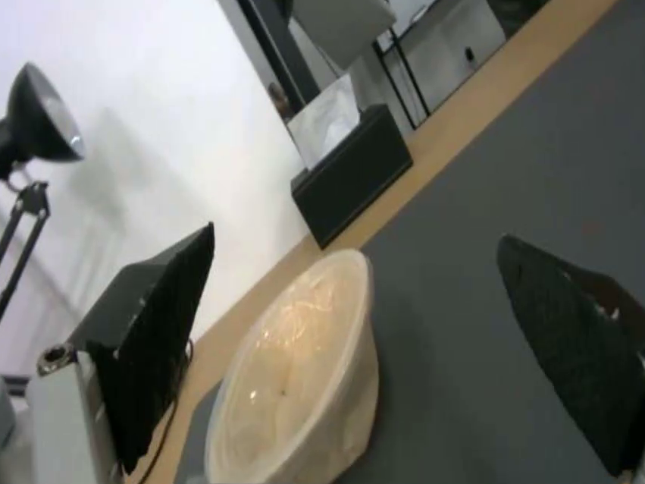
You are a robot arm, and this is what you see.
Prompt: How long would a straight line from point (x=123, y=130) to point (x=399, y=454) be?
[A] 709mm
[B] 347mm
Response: A

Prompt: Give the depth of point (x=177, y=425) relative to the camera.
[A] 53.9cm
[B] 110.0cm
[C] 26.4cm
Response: A

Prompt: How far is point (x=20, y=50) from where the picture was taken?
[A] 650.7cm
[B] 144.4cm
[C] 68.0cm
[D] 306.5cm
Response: C

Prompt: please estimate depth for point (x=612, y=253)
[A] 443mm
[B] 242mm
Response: B

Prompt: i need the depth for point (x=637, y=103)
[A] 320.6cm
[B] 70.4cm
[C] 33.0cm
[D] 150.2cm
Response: C

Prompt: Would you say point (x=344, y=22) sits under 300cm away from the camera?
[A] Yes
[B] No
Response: A

